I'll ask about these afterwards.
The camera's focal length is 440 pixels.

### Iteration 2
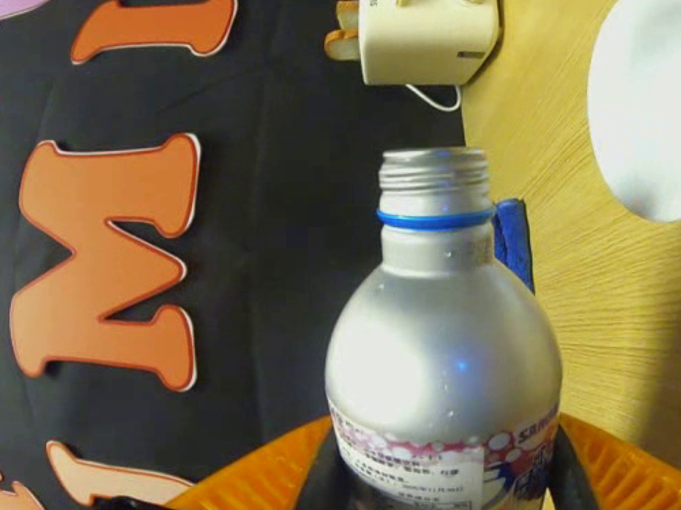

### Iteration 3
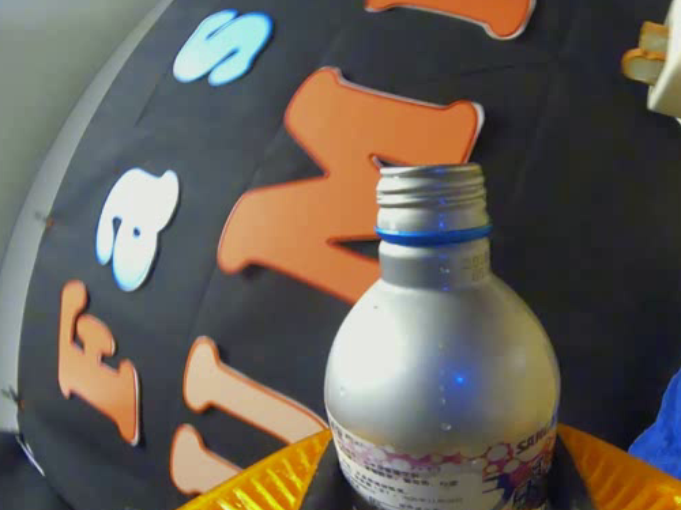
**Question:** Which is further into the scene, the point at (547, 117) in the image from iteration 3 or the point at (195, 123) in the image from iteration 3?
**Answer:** The point at (195, 123) in the image from iteration 3, I'd say.

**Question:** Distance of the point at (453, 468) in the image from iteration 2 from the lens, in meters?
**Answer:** That's 0.086 m.

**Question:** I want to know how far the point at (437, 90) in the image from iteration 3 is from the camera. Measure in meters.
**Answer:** The point at (437, 90) in the image from iteration 3 sits about 0.574 m away.

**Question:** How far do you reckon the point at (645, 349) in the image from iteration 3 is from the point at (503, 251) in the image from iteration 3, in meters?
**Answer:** About 0.219 m apart.

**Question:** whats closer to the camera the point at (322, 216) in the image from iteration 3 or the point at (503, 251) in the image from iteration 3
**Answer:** The point at (503, 251) in the image from iteration 3, it seems.

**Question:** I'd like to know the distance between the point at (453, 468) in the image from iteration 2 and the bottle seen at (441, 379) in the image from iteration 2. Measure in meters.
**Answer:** approx 0.026 m

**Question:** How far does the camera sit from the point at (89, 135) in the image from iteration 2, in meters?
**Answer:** That's 0.537 m.

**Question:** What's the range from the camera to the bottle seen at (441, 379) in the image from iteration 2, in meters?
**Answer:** 0.085 m from the camera.

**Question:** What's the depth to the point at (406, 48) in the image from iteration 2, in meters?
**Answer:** 0.381 m.

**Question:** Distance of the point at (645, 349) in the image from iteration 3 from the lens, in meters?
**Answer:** It's 0.400 m away.

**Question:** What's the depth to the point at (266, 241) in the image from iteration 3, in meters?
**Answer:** About 0.570 m.

